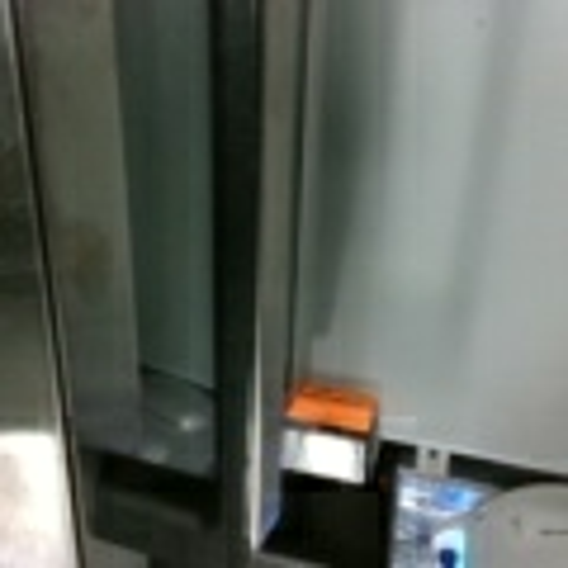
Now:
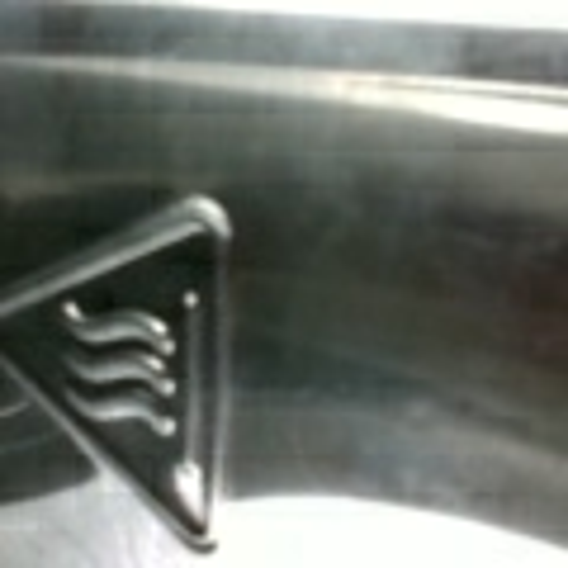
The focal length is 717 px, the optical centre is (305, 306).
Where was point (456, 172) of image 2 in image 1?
out of view
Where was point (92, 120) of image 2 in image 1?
out of view
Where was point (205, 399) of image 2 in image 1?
out of view
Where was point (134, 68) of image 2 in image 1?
out of view
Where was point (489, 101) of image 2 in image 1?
out of view
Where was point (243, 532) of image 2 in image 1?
out of view
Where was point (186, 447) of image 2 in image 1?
out of view
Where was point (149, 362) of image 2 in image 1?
out of view
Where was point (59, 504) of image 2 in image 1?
out of view
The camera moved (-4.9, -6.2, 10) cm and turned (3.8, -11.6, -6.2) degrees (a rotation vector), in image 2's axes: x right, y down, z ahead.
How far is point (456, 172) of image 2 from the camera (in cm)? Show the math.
Match in image 1: out of view, so can't triangulate
Depth ≈ 4.6 cm
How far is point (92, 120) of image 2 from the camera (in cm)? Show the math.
Match in image 1: out of view, so can't triangulate
Depth ≈ 5.7 cm
